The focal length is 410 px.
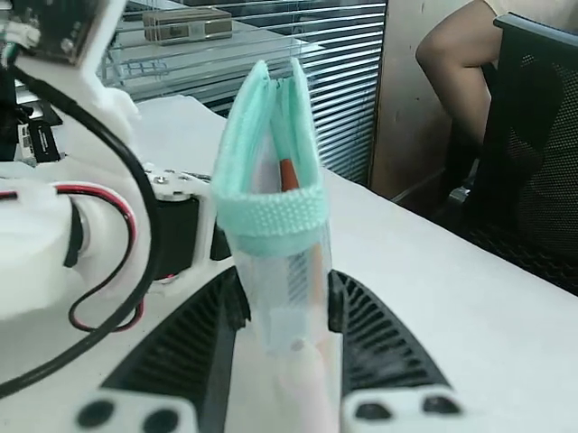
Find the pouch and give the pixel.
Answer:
[270, 216]

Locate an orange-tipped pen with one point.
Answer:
(286, 174)

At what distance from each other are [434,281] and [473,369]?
7.4 centimetres

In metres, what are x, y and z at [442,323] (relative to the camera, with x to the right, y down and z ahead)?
(0.107, 0.079, 0.300)

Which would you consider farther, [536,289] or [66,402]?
[536,289]

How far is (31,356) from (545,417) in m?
0.325

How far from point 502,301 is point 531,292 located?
3.0 centimetres

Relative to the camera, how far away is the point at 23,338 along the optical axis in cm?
26.4

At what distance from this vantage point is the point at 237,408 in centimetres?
24.4

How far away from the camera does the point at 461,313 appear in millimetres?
308

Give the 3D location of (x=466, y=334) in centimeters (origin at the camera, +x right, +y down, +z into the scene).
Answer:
(12.2, 8.5, 29.5)

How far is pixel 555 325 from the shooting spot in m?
0.307

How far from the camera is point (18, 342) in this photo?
262 mm

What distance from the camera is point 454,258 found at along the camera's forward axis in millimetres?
351

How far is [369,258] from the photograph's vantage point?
1.125 ft

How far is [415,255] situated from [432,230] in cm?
4.1

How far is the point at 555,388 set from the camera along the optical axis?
0.881 ft

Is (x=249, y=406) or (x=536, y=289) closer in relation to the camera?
(x=249, y=406)
